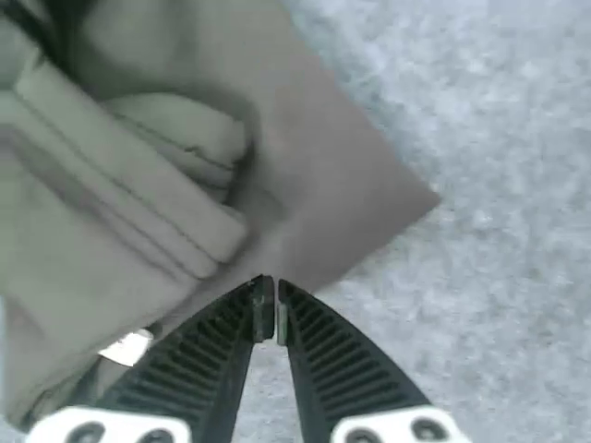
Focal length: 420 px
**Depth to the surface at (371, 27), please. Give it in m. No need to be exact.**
0.13 metres

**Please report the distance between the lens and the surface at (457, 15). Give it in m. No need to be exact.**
0.12 metres

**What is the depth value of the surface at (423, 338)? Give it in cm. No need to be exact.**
18 centimetres

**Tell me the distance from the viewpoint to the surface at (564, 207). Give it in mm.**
149 millimetres

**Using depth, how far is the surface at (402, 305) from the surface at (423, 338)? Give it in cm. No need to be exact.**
2 centimetres

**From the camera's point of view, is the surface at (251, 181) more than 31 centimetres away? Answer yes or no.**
no

